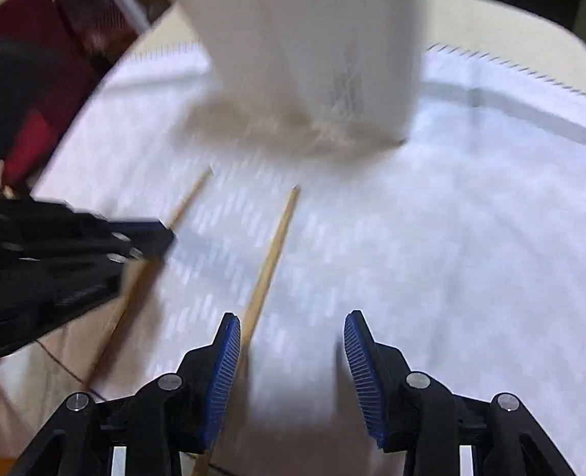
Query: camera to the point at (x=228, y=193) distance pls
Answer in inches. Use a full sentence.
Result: The distance from the camera to the point at (x=228, y=193) is 8.2 inches.
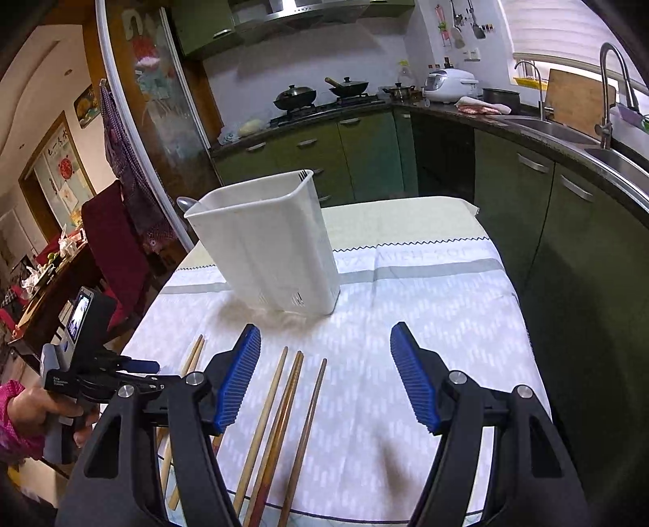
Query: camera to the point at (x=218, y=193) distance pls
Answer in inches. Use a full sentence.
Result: The distance from the camera to the point at (x=218, y=193) is 10.9 inches.
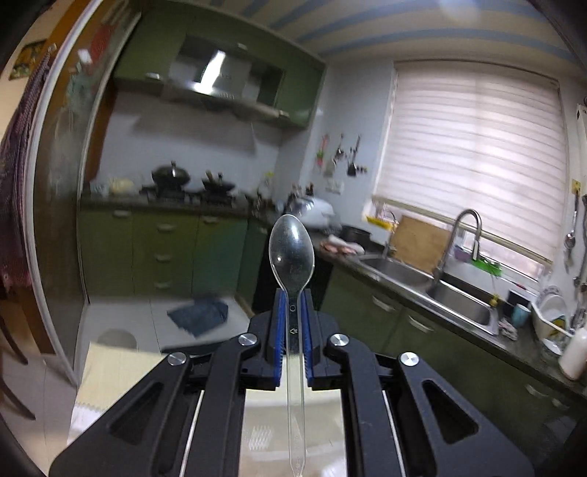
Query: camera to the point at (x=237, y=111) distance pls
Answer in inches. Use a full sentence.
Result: The distance from the camera to the point at (x=237, y=111) is 65.2 inches.
